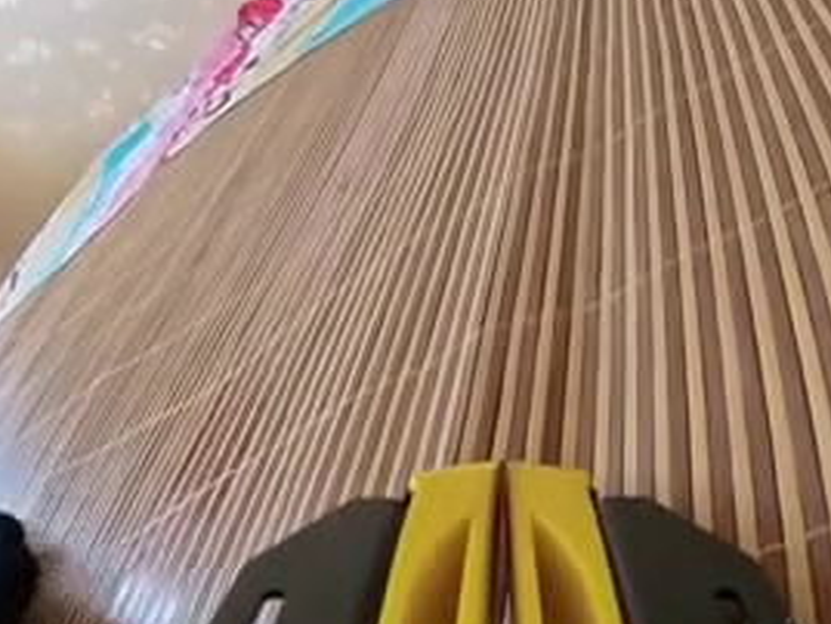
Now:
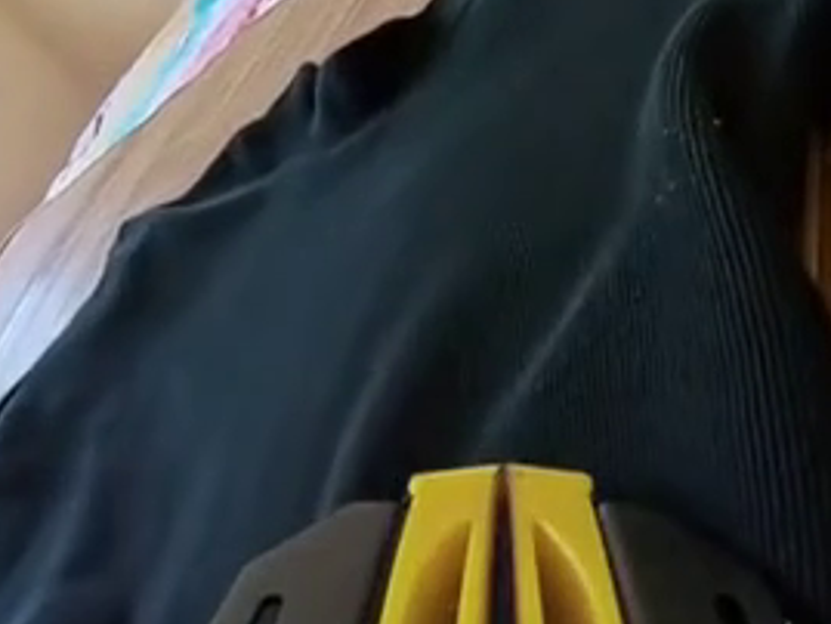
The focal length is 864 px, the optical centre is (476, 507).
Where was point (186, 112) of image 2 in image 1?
[106, 246]
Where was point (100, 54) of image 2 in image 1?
[9, 221]
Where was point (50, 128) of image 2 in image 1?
out of view
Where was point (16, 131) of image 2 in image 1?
out of view
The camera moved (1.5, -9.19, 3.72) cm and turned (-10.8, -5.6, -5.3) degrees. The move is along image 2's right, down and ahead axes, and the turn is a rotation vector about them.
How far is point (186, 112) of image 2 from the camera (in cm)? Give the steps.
Same point in image 1: (106, 246)
Lens distortion: too large to triangulate
Depth: about 88.4 cm
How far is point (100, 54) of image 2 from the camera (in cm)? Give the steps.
Same point in image 1: (9, 221)
Lens distortion: too large to triangulate
Depth: about 205.3 cm
